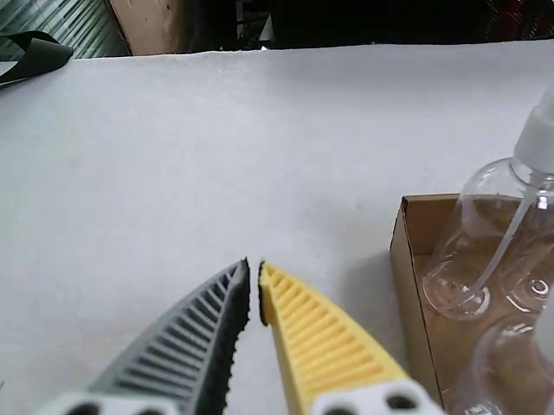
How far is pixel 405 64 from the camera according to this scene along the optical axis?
39.5cm

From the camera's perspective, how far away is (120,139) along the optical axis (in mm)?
345

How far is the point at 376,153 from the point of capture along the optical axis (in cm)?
31.2

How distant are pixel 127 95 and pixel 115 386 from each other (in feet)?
1.196

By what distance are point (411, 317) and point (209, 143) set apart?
0.217 metres

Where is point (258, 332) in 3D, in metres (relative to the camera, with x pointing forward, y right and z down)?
(0.223, -0.010, 0.070)

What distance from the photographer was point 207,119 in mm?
356

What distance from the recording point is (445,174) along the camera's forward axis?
0.958 ft

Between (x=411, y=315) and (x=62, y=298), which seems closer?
(x=411, y=315)

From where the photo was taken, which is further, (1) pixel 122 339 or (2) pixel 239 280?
(1) pixel 122 339

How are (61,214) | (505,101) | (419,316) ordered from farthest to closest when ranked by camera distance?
(505,101) > (61,214) > (419,316)

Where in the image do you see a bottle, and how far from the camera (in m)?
(485,251), 0.185 m

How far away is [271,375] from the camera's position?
0.207 meters

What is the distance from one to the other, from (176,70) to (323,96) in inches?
6.46

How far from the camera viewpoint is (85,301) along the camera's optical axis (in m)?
0.243

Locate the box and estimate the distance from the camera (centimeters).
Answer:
(407,260), 19.8 centimeters

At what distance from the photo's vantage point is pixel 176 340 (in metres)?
0.094

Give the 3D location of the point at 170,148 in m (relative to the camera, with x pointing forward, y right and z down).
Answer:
(0.333, -0.090, -0.052)

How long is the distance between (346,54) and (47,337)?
369 mm
